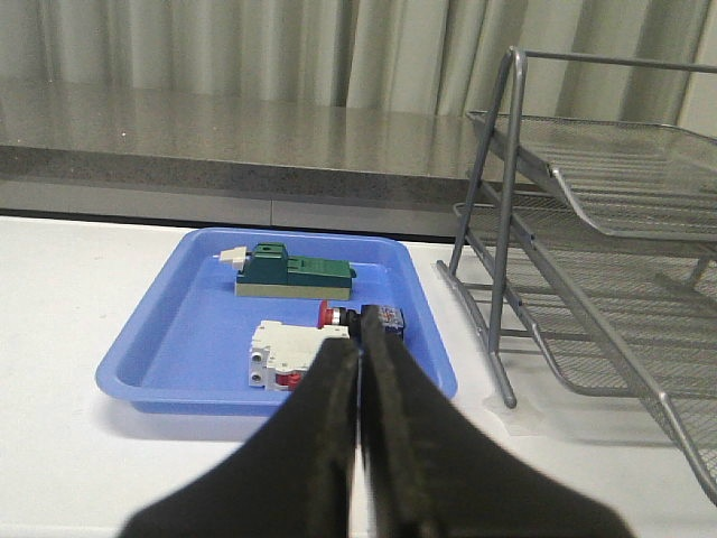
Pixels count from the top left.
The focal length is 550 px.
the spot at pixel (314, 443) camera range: 7.6 cm
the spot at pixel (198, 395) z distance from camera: 37.7 cm
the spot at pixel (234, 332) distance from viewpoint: 50.4 cm
